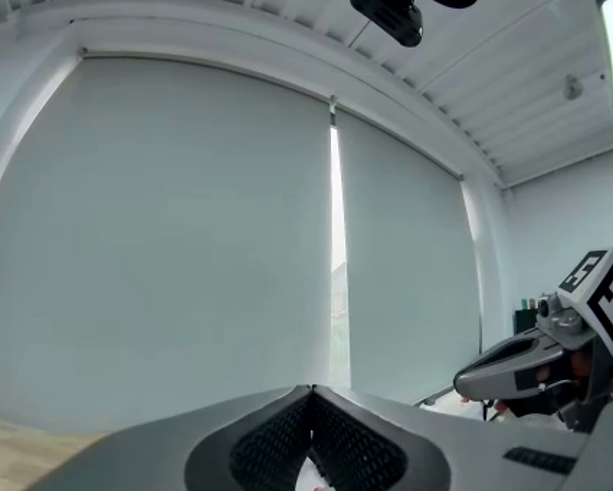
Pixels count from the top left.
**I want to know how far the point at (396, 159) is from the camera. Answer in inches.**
64.3

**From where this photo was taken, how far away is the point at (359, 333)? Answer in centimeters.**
105.3

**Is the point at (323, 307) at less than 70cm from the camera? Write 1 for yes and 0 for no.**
0

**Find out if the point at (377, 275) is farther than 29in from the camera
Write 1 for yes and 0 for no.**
1

